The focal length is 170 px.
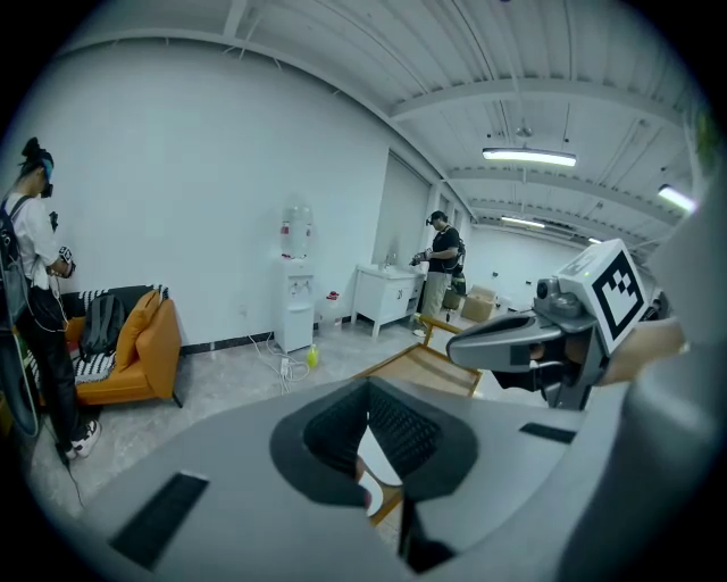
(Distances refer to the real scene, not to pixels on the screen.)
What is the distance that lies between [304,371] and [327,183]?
5.838ft

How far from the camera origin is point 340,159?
154.9cm

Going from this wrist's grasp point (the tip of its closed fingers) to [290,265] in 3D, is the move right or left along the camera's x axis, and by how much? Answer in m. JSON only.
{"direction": "left", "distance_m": 0.581}

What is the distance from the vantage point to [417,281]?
94.74 inches

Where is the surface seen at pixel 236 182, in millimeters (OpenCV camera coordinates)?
(-983, -858, 1028)

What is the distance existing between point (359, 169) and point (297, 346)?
2.037 meters

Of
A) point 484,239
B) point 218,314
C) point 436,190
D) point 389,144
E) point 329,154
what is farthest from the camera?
point 484,239

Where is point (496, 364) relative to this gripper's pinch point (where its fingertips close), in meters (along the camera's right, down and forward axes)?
(0.108, 0.009, 0.009)

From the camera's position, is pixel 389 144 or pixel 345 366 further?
pixel 389 144

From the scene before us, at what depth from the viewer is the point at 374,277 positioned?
1.998 meters

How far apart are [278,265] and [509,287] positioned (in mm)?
5852

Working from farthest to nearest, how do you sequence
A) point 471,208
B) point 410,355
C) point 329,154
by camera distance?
point 471,208, point 329,154, point 410,355

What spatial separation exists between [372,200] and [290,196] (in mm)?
1053

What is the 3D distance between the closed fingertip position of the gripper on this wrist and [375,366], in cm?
45.8

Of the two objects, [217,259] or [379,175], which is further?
[379,175]

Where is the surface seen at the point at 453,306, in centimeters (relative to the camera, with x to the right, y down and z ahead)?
(204.6, 32.7, 356.4)

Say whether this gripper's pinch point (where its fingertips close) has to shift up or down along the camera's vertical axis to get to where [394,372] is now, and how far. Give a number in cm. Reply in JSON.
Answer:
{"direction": "down", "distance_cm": 21.4}

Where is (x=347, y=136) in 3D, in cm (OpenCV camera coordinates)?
(-16.8, -170.1, 149.7)

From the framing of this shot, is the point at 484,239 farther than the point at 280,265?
Yes

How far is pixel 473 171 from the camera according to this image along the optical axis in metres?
2.479

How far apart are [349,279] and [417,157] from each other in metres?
2.388

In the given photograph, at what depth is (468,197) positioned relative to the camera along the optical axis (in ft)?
12.151

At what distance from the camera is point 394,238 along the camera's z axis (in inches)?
104.67

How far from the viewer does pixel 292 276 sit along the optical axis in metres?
1.328

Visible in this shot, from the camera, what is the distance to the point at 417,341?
83.33 inches

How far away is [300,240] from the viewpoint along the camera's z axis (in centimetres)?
135.6

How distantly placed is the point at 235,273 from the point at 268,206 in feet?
2.077
